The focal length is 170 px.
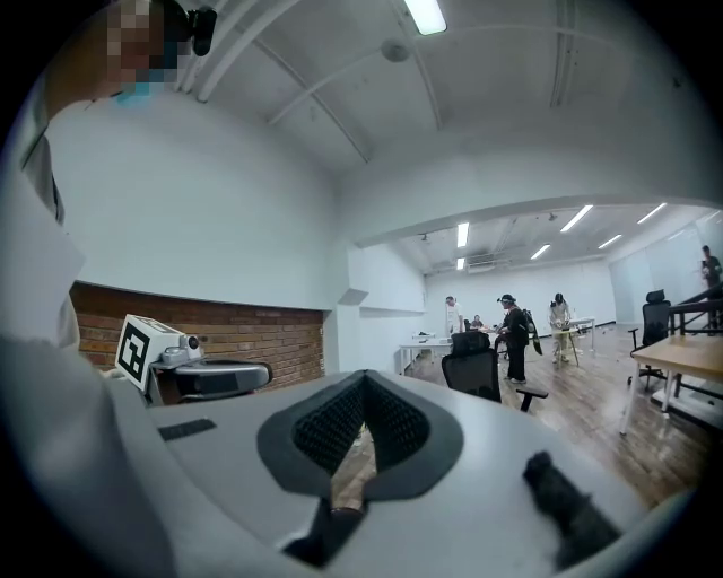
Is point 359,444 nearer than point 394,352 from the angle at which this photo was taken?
Yes

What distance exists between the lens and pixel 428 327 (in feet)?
20.688

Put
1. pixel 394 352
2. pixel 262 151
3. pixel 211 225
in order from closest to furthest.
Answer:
1. pixel 211 225
2. pixel 262 151
3. pixel 394 352

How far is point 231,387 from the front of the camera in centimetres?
14.3

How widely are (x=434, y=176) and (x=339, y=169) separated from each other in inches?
48.12

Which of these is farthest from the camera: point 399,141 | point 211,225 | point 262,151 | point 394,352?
point 394,352

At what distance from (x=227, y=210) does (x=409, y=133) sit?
2072 mm

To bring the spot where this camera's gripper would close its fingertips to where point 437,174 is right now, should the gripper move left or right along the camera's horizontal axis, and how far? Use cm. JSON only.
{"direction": "right", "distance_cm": 73.9}

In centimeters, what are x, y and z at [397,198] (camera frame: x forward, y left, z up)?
(165.3, -34.1, 94.2)

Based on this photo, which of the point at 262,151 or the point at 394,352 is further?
the point at 394,352

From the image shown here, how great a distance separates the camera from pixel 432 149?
148.5 centimetres

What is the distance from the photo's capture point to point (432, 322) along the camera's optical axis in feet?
20.576

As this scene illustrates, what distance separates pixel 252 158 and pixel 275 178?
0.260m

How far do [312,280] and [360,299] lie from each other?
67.3cm

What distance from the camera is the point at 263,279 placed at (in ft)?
3.675

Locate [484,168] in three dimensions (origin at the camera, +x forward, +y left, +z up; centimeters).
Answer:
(122.9, -113.2, 113.2)

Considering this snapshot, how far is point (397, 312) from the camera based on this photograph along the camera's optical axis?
3.954 m

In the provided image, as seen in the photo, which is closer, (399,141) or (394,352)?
(399,141)

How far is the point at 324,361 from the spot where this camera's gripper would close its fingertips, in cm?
179.8

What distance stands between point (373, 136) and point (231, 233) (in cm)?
189.5

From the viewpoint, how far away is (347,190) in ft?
6.609

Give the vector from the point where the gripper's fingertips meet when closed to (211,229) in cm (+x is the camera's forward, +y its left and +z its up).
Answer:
(70.7, 92.8, 41.1)

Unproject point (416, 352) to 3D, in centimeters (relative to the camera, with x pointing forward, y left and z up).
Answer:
(515.1, -165.3, -206.9)

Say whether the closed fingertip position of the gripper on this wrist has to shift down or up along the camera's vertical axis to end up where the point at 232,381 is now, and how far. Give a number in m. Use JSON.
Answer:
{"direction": "down", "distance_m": 0.049}

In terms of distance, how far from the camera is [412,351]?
15.422ft

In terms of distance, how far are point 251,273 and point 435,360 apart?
5189mm

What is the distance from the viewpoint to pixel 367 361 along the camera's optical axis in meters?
2.491
